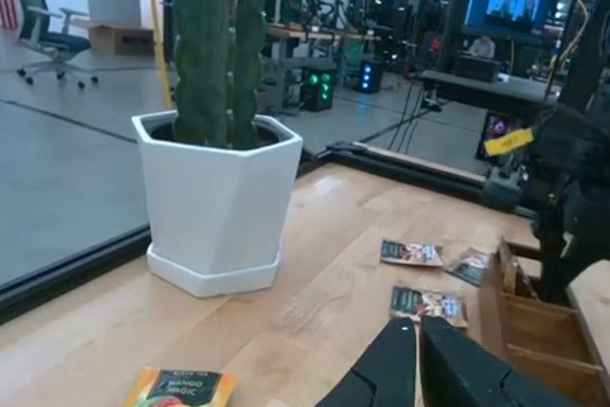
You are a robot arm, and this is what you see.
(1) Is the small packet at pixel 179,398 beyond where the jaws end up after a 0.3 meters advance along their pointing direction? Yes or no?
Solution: No
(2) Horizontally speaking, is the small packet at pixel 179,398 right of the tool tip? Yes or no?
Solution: No
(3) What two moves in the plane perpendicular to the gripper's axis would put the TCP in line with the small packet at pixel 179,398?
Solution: 0.135 meters left and 0.131 meters down
